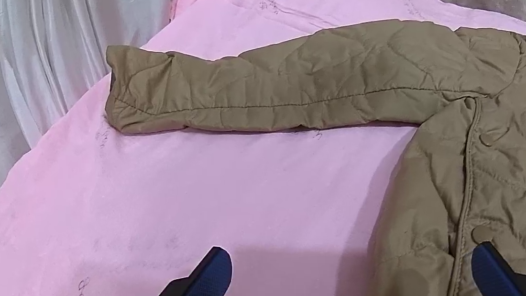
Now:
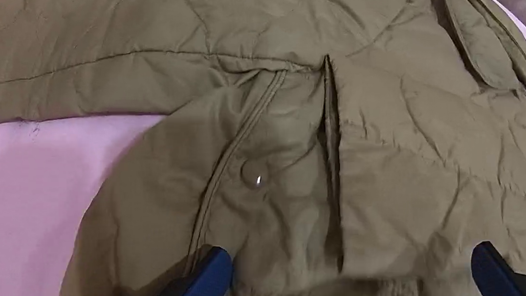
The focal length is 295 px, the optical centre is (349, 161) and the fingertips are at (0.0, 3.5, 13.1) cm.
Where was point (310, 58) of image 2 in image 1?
[487, 90]
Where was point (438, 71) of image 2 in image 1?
out of view
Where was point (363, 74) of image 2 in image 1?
[517, 99]
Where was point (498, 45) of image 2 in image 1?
out of view
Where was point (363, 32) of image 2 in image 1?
[505, 76]
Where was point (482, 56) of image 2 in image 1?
out of view
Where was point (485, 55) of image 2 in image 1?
out of view
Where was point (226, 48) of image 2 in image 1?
[445, 86]
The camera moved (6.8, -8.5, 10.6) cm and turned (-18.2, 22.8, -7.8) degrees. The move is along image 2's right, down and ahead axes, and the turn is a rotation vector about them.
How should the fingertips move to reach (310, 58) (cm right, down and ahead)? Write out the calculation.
Match in image 1: (487, 90)
Lens distortion: too large to triangulate
Depth by eye ≈ 16.2 cm
Right of the camera ≈ -2.3 cm
Down from the camera ≈ -5.9 cm
Offset = (right, down, depth) − fingertips = (-2.3, -5.9, 16.2) − (0.0, 3.5, 13.1) = (-2.3, -9.4, 3.1) cm
Between the fingers? no
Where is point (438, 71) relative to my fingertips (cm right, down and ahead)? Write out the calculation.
Match in image 1: out of view, so can't triangulate
Depth by eye ≈ 22.5 cm
Right of the camera ≈ 7.3 cm
Down from the camera ≈ -7.3 cm
Offset = (right, down, depth) − fingertips = (7.3, -7.3, 22.5) − (0.0, 3.5, 13.1) = (7.3, -10.8, 9.4) cm
Between the fingers? no
